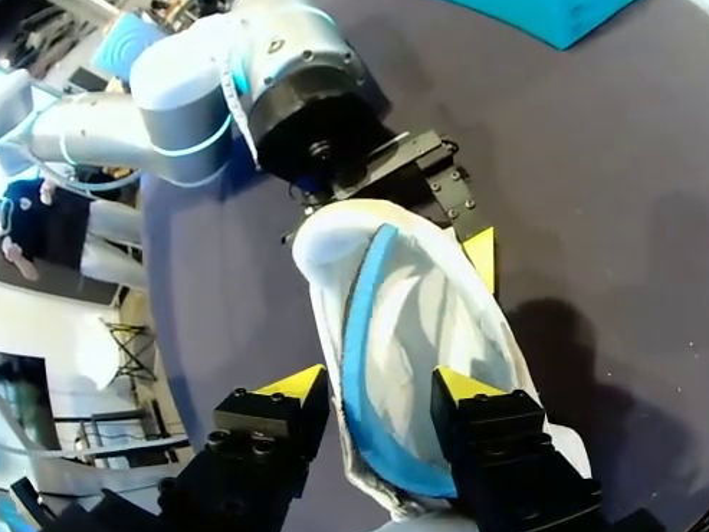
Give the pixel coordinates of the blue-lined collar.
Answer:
[358,321]

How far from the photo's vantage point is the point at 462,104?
223mm

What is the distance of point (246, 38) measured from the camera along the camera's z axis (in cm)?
19.8

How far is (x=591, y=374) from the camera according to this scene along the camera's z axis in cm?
14.4

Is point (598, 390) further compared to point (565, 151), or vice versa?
point (565, 151)

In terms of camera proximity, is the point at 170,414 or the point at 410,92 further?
the point at 170,414

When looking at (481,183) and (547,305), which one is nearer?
(547,305)

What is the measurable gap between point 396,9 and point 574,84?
10.01 inches

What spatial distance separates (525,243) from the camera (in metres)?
0.183

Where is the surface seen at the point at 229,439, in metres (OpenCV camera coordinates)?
(-0.037, 0.049, 0.071)

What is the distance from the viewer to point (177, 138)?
240mm

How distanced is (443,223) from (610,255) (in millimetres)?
125

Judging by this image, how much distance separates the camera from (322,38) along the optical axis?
186mm

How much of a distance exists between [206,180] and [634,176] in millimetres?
423

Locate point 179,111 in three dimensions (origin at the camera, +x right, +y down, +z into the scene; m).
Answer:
(-0.158, -0.133, 0.209)

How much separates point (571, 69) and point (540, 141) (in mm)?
93

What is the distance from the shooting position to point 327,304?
149mm

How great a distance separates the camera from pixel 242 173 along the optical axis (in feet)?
1.160
